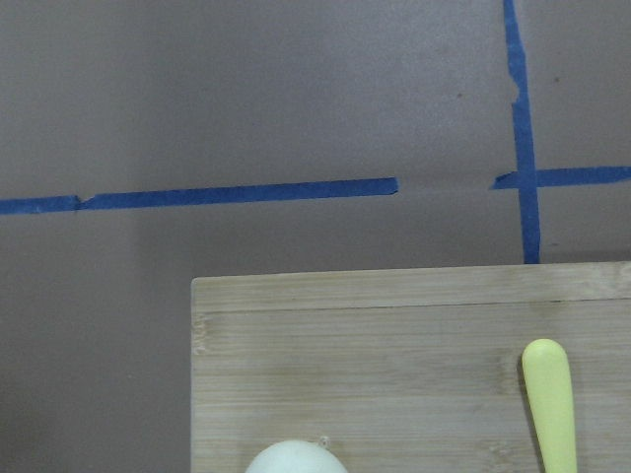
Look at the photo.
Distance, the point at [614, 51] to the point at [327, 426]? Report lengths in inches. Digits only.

10.4

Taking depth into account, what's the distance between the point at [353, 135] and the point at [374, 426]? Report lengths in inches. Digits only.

6.4

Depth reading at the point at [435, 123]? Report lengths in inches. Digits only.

10.5

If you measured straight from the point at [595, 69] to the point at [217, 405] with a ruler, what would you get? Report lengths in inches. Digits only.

11.2

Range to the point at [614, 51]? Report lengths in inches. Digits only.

10.3

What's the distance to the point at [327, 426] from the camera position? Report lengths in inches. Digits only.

9.4

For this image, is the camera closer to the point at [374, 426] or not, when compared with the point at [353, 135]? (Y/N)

Y

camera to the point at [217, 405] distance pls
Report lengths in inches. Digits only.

9.6

